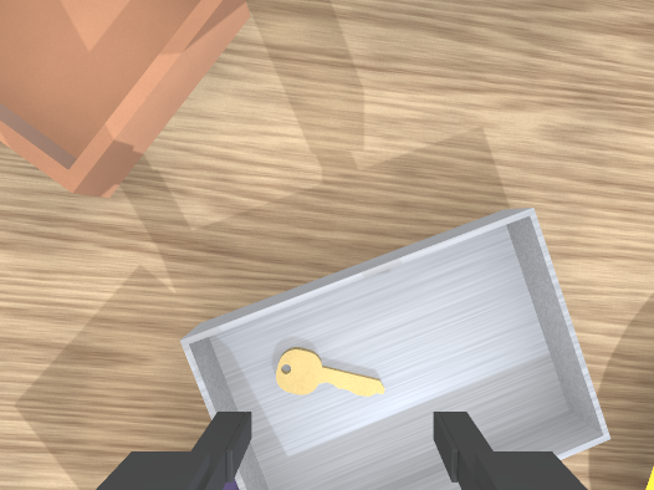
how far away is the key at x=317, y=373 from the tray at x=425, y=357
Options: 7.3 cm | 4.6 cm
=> 4.6 cm
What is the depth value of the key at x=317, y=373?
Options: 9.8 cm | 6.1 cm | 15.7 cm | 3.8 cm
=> 15.7 cm
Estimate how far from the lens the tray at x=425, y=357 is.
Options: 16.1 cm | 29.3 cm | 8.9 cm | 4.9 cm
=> 16.1 cm
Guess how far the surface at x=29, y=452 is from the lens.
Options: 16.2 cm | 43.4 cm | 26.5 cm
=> 16.2 cm
